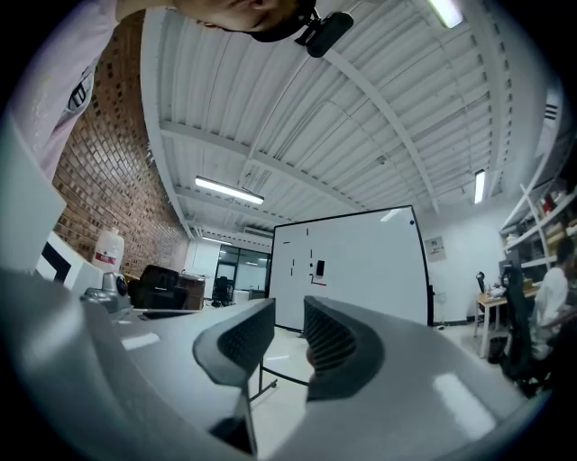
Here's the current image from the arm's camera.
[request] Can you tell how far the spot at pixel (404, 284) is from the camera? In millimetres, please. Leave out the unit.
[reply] 681
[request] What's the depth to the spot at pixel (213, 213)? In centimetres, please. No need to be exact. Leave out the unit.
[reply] 380
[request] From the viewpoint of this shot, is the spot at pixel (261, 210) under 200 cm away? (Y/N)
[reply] N
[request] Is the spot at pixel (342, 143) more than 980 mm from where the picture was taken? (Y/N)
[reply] Y
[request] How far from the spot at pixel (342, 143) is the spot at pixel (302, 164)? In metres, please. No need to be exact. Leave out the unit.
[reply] 0.70
